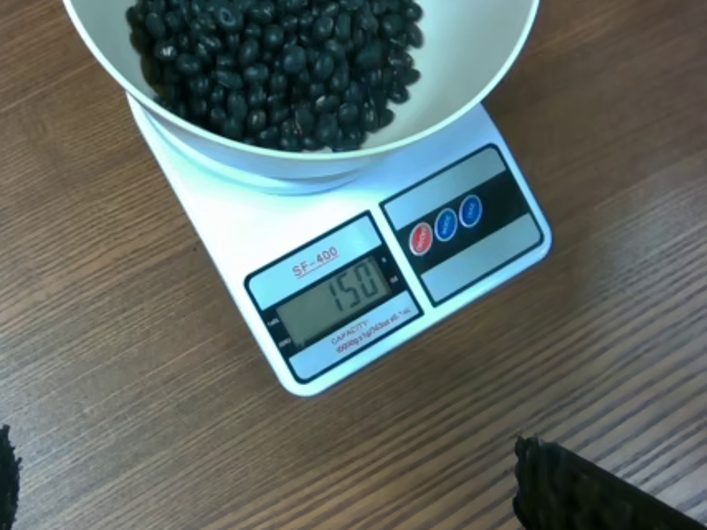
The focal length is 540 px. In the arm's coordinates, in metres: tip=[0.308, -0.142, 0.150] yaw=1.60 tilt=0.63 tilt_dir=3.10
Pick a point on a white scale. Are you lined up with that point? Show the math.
White scale: at (352, 263)
Going straight down, the gripper lands at: (258, 403)
Gap right in the picture ≈ 0.042 m
Gap up in the picture ≈ 0.065 m
Picture right, in the arm's axes = (cos(yaw), sin(yaw)) = (cos(1.60), sin(1.60)) = (-0.029, 1.000)
Picture up, in the arm's axes = (-sin(yaw), cos(yaw)) = (-1.000, -0.029)
Move = gap right · picture right + gap up · picture up = 0.042 · (-0.029, 1.000) + 0.065 · (-1.000, -0.029) = (-0.066, 0.040) m
New position = tip + move = (0.308, -0.142) + (-0.066, 0.040) = (0.242, -0.102) m
Distance to move = √((-0.066)² + 0.040²) = 0.077 m
Lined up (within 0.02 m)? 0.077 ≥ 0.02, so no
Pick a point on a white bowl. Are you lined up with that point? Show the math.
White bowl: at (481, 9)
Going straight down, the gripper lands at: (258, 403)
Gap right in the picture ≈ 0.084 m
Gap up in the picture ≈ 0.158 m
Picture right, in the arm's axes = (cos(yaw), sin(yaw)) = (cos(1.60), sin(1.60)) = (-0.029, 1.000)
Picture up, in the arm's axes = (-sin(yaw), cos(yaw)) = (-1.000, -0.029)
Move = gap right · picture right + gap up · picture up = 0.084 · (-0.029, 1.000) + 0.158 · (-1.000, -0.029) = (-0.160, 0.079) m
New position = tip + move = (0.308, -0.142) + (-0.160, 0.079) = (0.148, -0.063) m
Distance to move = √((-0.160)² + 0.079²) = 0.178 m
Lined up (within 0.02 m)? 0.178 ≥ 0.02, so no
